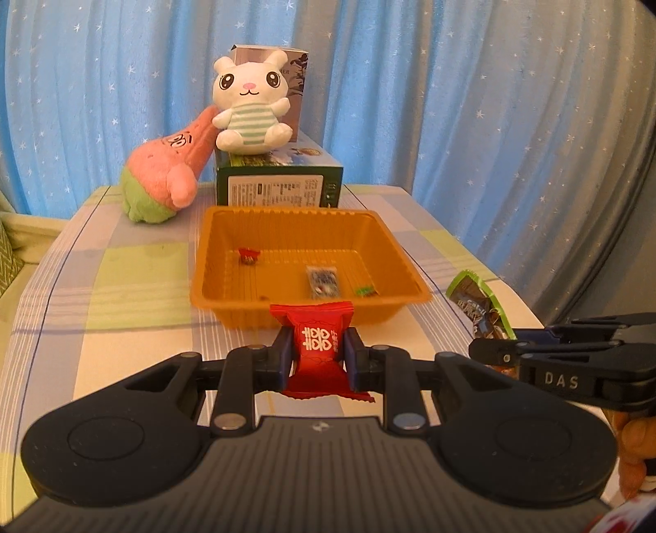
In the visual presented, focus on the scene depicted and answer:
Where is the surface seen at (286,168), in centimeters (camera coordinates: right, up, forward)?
(-5.1, 13.8, 44.8)

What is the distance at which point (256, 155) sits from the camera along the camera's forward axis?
464mm

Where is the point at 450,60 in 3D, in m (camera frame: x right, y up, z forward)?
(0.338, 0.517, 0.619)

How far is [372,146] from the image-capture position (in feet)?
2.616

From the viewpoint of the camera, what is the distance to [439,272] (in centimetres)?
49.9

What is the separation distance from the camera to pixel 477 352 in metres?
0.186

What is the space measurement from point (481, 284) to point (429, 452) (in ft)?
0.590

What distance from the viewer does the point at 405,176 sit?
0.772 meters

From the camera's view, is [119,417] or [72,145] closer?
[119,417]

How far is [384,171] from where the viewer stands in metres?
0.812

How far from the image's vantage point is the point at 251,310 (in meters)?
0.307

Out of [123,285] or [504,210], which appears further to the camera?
[504,210]

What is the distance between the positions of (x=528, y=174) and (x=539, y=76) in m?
0.336

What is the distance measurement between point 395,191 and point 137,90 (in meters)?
0.740

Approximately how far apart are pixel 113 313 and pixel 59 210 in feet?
3.033

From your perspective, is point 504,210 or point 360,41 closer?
point 360,41

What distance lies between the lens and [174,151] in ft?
1.545

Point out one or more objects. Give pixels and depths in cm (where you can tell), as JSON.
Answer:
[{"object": "tiny green sweet", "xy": [364, 291]}, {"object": "white rabbit plush", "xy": [250, 107], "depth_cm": 41.2}, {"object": "green box", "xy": [279, 184], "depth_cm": 45.9}, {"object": "orange tray", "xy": [230, 262], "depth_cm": 43.5}, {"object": "red candy packet", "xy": [317, 349], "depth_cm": 13.2}, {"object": "dark flat sachet", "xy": [323, 281], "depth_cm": 40.1}]
